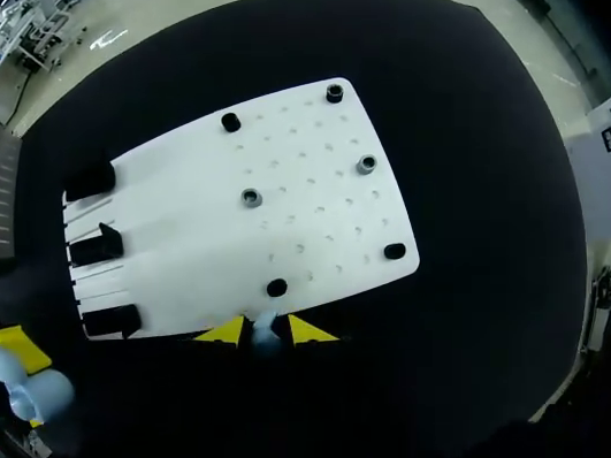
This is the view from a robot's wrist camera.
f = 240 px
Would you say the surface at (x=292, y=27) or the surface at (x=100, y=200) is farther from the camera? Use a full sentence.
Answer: Of the two, the surface at (x=292, y=27) and the surface at (x=100, y=200), the farther is the surface at (x=292, y=27).
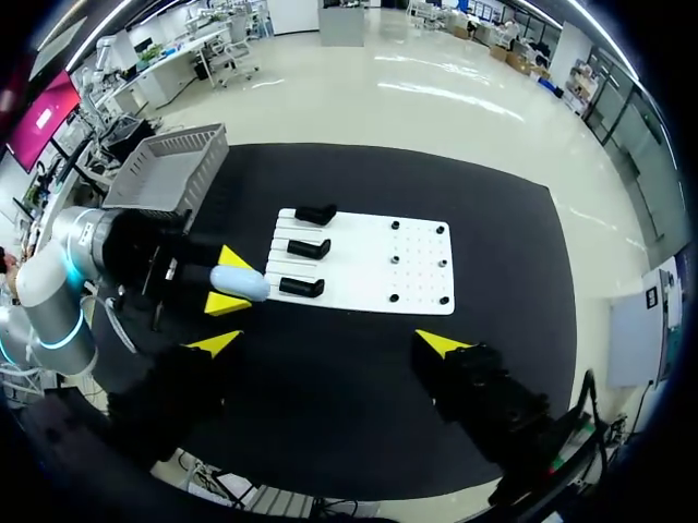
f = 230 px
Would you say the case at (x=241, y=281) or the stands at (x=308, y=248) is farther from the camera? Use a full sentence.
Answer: Of the two, the case at (x=241, y=281) and the stands at (x=308, y=248), the farther is the stands.
